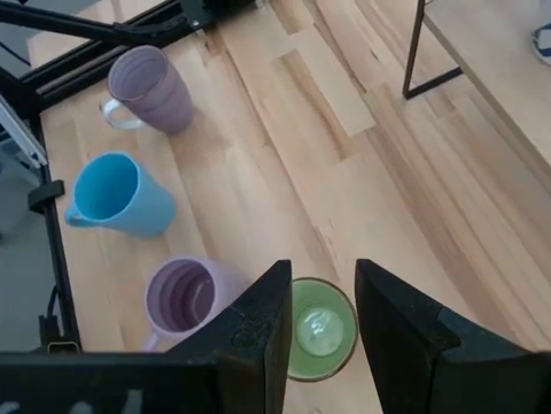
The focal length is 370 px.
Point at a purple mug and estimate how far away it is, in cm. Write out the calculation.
Location: (148, 90)
Opposite edges: (108, 85), (189, 92)
Apparent size = √((189 - 108)² + (92 - 85)²) = 81 px
Actual size ≈ 10.1 cm
Distance from the camera = focal length · actual size / apparent size = 370 · 10.1 / 81 = 46.1 cm
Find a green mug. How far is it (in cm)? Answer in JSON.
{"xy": [324, 314], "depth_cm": 41.4}
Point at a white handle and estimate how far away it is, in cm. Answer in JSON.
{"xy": [113, 105], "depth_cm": 48.3}
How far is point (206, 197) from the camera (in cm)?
51.1
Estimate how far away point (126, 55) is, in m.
0.480
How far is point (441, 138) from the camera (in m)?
0.469
